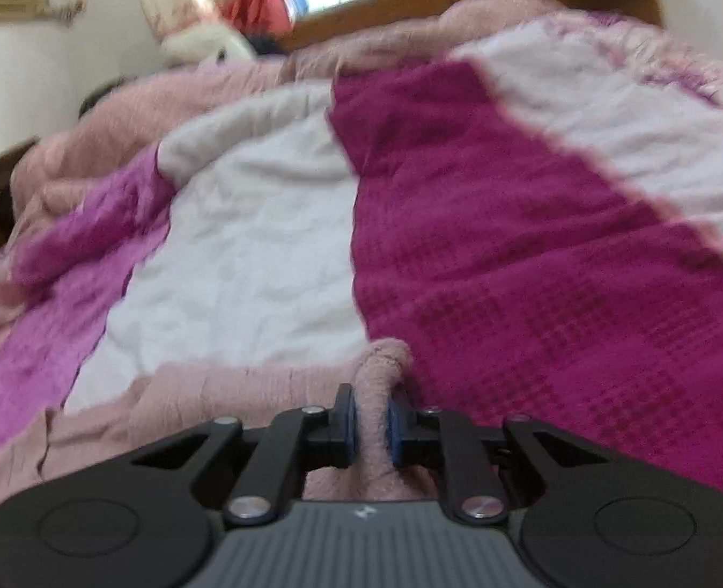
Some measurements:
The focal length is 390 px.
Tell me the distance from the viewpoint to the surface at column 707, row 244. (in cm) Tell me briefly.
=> 14.4 centimetres from the camera.
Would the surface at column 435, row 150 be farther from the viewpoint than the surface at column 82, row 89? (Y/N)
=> N.
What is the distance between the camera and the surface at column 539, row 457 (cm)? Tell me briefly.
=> 6.8 centimetres.
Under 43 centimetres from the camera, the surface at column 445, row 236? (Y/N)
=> Y.
